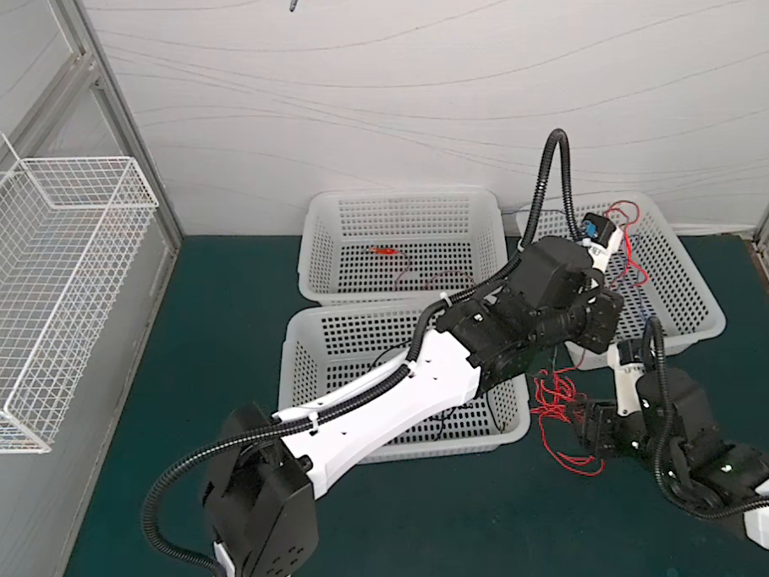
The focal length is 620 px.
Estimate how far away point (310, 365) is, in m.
1.00
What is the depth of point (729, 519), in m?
0.60
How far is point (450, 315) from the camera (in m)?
0.61
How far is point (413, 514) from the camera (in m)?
0.90
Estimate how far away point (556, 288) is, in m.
0.59
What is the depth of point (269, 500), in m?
0.45
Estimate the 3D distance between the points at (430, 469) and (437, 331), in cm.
40.6
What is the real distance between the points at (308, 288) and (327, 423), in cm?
58.5
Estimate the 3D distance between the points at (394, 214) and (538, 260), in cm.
66.3
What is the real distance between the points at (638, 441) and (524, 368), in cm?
20.4
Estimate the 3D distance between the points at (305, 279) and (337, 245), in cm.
18.4
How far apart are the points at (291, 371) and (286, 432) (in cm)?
47.9
